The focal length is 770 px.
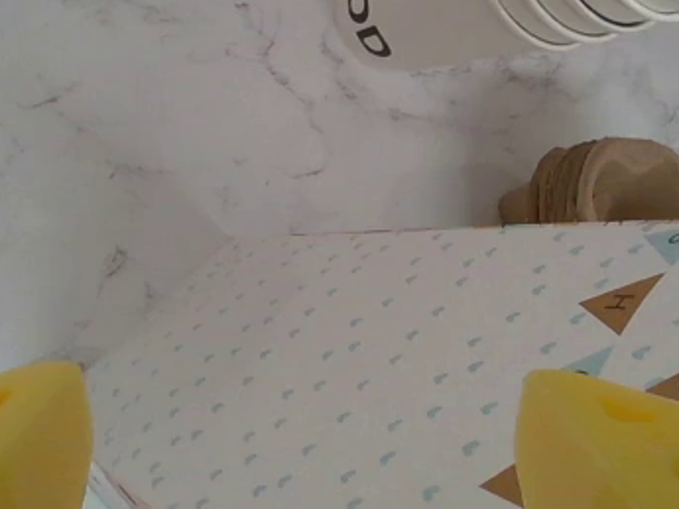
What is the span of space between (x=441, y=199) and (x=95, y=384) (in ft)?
0.70

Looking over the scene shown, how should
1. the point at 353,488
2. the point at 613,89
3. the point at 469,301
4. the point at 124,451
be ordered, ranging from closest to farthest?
the point at 353,488 → the point at 469,301 → the point at 124,451 → the point at 613,89

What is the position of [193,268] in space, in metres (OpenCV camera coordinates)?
(-0.064, 0.006, 0.336)

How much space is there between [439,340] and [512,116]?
0.30m

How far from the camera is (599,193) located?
39.4 cm

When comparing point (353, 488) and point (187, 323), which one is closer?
point (353, 488)

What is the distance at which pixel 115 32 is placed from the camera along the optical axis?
0.32 metres

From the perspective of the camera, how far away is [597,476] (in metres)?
0.07

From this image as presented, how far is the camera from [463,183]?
43.3 cm

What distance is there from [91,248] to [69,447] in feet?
0.76

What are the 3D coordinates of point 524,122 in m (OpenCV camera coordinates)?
(0.111, -0.080, 0.464)

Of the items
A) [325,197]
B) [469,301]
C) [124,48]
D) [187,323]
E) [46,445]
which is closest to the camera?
[46,445]

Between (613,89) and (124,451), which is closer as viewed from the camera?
(124,451)

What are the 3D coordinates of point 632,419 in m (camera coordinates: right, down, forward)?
(0.030, 0.017, 0.082)

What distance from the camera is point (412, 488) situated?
0.15 m

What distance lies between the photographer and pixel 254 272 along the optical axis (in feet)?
0.97

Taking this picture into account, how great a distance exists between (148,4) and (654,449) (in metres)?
0.30

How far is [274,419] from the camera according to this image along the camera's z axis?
19.6cm

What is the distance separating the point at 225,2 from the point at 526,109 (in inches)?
8.12

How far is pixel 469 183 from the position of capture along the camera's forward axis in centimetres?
43.5

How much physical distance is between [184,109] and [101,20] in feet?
0.17

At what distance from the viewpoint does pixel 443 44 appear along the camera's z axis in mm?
342

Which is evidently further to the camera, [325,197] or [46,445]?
[325,197]
